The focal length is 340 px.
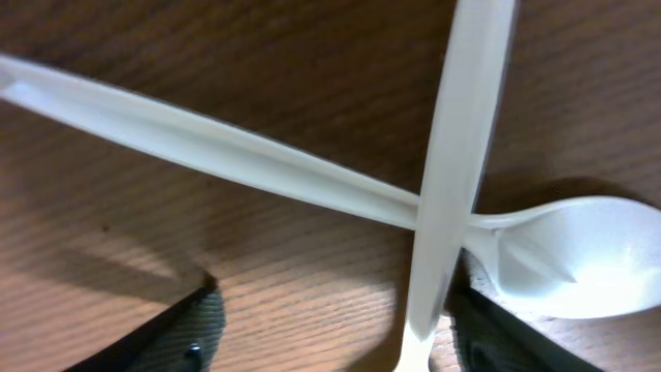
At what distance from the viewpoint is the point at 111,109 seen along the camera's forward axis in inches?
2.68

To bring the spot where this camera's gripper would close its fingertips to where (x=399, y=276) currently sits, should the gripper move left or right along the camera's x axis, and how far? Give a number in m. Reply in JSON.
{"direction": "right", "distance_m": 0.019}

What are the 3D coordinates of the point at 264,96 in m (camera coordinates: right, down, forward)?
(-0.014, -0.018, 0.068)

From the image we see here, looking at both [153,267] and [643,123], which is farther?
[153,267]

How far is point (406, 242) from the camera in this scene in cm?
8.5

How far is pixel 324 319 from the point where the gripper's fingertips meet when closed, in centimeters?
0.7

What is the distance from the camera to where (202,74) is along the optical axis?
6.6cm

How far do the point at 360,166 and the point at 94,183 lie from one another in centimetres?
6.3

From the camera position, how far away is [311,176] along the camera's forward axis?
0.07 meters

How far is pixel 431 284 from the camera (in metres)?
0.09

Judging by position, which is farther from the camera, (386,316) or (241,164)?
(386,316)

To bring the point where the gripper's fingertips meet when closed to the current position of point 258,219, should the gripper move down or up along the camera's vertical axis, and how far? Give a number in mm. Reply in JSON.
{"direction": "up", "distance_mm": 26}

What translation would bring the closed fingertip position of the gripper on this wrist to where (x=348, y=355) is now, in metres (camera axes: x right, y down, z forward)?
(0.006, 0.021, 0.012)

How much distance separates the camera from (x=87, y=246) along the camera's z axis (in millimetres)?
88

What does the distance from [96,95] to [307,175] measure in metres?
0.04

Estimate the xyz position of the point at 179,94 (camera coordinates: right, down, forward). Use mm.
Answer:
(-31, -19, 68)

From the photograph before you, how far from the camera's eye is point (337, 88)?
2.64 inches

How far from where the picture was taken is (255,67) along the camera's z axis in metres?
0.07

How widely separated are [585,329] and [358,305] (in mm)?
70

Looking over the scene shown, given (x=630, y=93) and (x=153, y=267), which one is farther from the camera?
(x=153, y=267)

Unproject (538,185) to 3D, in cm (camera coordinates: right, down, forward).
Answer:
(4.7, 0.0, 7.7)

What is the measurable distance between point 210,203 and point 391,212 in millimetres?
43

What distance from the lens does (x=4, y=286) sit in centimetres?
9.5

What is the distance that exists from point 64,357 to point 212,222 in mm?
80
